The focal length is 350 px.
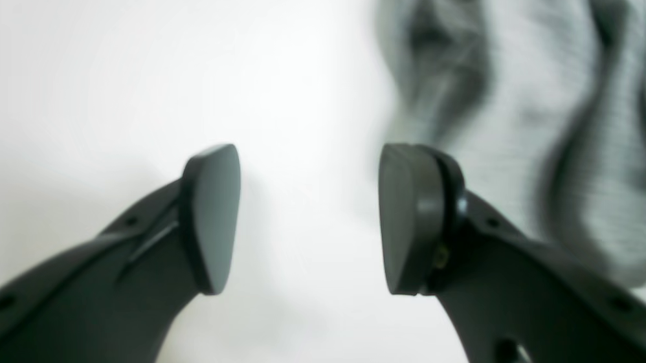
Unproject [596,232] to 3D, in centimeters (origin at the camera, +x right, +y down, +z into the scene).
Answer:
(14.8, 2.8, 19.1)

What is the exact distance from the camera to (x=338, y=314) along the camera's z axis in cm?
18.0

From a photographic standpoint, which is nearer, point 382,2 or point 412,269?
point 412,269

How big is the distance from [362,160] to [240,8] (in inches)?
5.63

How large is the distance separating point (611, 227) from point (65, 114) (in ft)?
1.07

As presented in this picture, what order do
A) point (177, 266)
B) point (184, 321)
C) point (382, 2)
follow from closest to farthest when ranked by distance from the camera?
1. point (177, 266)
2. point (184, 321)
3. point (382, 2)

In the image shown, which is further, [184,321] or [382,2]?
[382,2]

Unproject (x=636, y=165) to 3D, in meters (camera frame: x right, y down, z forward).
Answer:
(0.179, -0.009, 0.200)

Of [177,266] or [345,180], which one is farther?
[345,180]

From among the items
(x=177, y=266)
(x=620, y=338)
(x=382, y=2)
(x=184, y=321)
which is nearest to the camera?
(x=620, y=338)

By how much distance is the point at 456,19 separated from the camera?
0.666 ft

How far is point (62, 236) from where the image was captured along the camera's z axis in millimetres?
188

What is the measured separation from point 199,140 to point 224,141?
0.01 meters

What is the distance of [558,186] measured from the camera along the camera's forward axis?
20.1cm

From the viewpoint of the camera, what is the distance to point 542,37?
0.625ft

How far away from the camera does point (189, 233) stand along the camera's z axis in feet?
0.28

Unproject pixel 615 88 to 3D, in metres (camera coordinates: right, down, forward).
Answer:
(0.159, -0.051, 0.192)

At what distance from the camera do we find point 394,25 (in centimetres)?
23.4

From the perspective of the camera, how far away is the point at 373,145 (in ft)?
0.70

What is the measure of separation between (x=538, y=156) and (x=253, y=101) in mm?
169

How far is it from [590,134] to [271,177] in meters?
0.18

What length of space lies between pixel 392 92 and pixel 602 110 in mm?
115

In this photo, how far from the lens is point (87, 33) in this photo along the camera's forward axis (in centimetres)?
24.1
